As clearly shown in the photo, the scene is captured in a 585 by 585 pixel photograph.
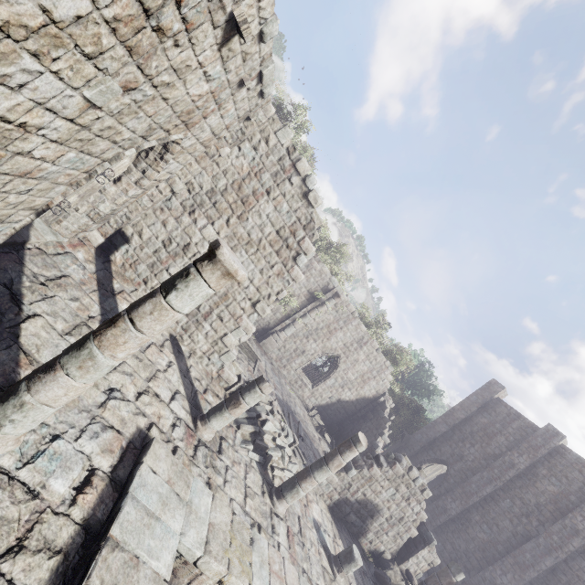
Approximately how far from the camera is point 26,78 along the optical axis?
3152 millimetres

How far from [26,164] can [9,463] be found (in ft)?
13.8

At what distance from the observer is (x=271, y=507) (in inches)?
338

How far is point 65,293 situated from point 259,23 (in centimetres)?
673

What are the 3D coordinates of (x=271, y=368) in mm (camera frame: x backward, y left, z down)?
(-18875, 1386, 4925)

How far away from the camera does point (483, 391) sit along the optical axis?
26.1m

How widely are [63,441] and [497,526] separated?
27.0 metres

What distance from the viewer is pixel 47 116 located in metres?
3.81

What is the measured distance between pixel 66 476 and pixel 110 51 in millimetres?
5791

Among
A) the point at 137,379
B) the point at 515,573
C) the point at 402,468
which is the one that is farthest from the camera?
the point at 515,573

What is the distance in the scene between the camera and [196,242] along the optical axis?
9570 mm

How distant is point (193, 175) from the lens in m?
9.00

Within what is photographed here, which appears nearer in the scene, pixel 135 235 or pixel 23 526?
pixel 23 526

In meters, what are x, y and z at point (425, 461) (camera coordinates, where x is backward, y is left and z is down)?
(-24.80, -11.27, 14.30)

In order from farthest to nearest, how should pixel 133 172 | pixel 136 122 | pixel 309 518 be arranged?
pixel 309 518, pixel 133 172, pixel 136 122

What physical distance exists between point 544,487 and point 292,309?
2118cm

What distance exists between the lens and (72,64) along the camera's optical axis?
3.37 meters

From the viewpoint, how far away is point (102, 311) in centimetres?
742

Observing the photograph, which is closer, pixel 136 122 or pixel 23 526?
pixel 23 526

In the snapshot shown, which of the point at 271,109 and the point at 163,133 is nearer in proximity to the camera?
the point at 163,133

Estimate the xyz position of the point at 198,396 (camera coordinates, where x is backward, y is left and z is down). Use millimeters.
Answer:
(-9000, 2883, 3192)

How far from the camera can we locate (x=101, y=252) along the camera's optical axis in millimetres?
9031

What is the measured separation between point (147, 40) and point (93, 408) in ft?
19.5
